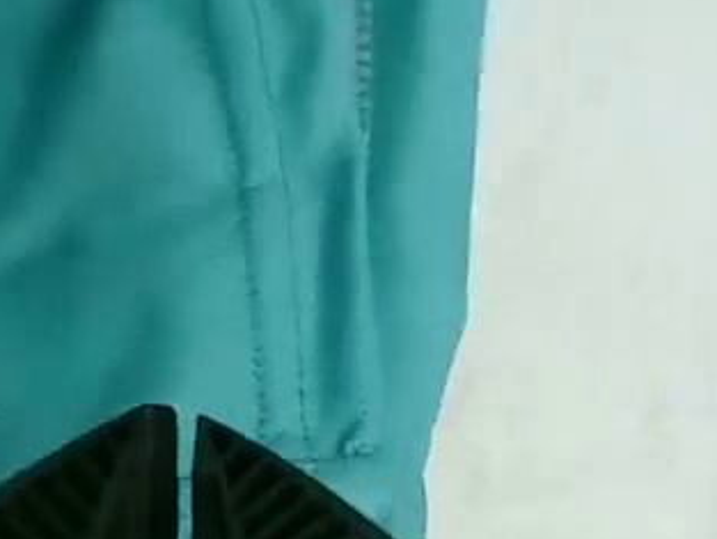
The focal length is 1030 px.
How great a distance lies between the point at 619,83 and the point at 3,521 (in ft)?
0.451

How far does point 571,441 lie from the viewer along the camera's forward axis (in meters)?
0.197

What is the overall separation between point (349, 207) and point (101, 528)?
0.302 feet

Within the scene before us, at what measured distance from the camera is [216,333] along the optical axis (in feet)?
0.600

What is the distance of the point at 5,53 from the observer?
186mm

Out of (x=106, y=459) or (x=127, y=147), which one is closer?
(x=106, y=459)

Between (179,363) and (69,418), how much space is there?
0.023 meters

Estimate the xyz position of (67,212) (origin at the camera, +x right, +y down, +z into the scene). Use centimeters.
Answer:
(-5.3, -1.1, 18.3)

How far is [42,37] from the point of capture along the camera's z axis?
185 mm

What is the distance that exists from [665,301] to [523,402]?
0.031 meters

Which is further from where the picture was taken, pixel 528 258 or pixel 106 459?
pixel 528 258

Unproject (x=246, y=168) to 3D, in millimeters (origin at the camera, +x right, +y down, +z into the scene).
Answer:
(-20, -18, 182)

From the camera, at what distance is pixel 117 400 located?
0.183 metres

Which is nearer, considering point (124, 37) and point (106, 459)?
point (106, 459)

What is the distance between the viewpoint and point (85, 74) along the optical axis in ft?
0.594

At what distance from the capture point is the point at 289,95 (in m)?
0.183

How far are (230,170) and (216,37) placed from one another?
0.023 m

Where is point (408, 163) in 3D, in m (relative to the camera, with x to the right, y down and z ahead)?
(0.009, -0.019, 0.188)

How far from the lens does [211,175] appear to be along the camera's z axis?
183 mm

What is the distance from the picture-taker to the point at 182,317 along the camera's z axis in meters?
0.183

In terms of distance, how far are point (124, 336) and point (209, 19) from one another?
0.058 m
